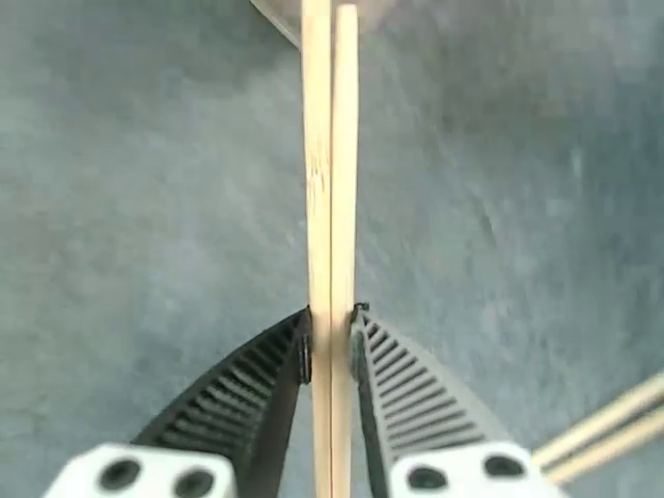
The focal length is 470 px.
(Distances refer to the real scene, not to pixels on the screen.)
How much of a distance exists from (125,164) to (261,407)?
20.2cm

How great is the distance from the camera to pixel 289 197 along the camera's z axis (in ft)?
0.748

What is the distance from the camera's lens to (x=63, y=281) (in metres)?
0.271

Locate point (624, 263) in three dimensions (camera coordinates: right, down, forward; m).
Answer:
(0.118, 0.006, 0.190)

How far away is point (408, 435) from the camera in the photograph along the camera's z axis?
84mm

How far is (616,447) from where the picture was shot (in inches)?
7.65

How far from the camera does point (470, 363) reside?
210 millimetres

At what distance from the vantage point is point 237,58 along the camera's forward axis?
228mm

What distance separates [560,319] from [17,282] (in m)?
0.297

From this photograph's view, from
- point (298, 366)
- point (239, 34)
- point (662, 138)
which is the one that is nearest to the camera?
point (298, 366)

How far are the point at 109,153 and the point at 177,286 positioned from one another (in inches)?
3.22

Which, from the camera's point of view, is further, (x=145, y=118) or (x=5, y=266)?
(x=5, y=266)

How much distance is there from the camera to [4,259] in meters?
0.282

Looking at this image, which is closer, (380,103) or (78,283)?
(380,103)

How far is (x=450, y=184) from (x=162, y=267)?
0.155 metres

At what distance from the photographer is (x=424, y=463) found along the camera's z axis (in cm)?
7.4

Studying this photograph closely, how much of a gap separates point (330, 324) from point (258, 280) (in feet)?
0.355

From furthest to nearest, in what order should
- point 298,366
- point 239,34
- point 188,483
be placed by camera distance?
point 239,34, point 298,366, point 188,483

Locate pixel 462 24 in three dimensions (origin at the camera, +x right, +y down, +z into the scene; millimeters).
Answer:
(55, -94, 198)

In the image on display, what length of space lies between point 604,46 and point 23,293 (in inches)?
12.77

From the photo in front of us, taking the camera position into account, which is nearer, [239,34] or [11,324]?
[239,34]

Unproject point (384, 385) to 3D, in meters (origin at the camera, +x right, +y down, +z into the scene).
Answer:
(0.011, 0.029, 0.097)

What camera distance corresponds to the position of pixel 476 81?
0.199m
